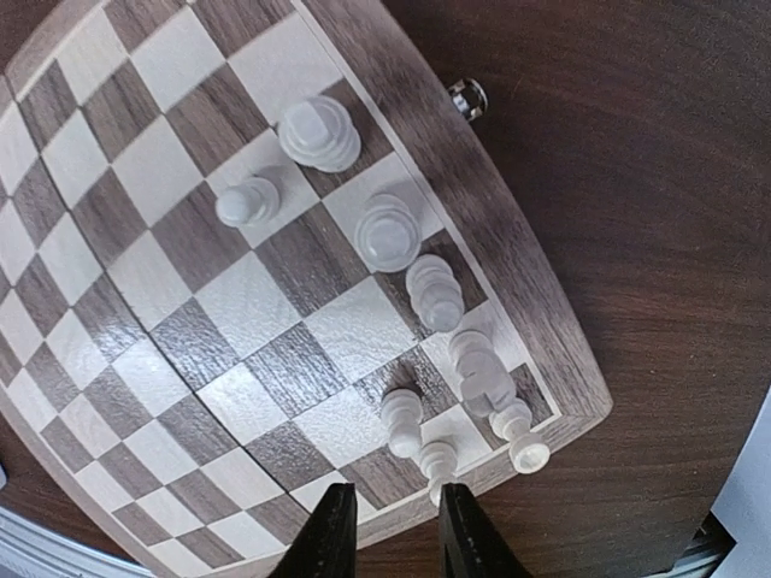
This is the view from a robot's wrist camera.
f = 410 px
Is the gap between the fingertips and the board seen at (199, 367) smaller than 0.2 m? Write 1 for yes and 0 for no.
1
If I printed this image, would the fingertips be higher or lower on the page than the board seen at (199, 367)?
lower
